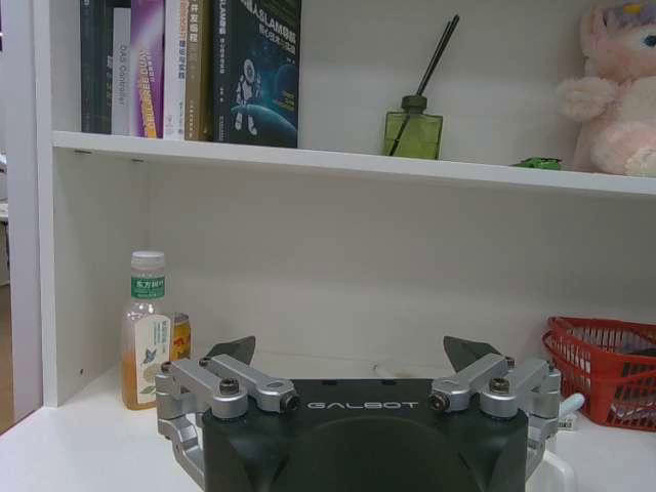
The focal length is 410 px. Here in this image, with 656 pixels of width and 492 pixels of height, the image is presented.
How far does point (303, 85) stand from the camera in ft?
2.191

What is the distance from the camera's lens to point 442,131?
0.678 meters

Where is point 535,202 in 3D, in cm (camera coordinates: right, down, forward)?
(35.1, -8.7, 68.5)

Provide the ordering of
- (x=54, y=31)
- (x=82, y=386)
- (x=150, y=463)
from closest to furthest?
(x=150, y=463) < (x=54, y=31) < (x=82, y=386)

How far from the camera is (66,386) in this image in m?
0.524

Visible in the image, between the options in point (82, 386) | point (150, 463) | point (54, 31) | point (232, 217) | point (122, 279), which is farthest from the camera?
point (232, 217)

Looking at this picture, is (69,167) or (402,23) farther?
(402,23)

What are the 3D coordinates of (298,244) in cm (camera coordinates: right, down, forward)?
(-5.4, -1.5, 70.9)

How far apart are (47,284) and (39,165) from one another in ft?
0.465

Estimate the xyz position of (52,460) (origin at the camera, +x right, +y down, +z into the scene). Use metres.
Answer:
(-0.288, 0.216, 0.417)

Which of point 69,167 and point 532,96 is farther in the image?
point 532,96

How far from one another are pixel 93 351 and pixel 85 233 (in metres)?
0.175

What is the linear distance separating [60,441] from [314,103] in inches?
22.89

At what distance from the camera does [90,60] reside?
0.503 metres

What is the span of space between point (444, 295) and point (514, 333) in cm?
14.5

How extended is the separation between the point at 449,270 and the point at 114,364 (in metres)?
0.577

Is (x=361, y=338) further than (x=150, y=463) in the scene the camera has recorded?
Yes

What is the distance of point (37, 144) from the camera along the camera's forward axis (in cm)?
46.5

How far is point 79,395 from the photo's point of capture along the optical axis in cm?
54.5

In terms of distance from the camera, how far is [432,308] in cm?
71.8

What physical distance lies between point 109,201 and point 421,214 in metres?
0.493

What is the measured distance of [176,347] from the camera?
0.589m

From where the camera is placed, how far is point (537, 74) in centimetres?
65.7
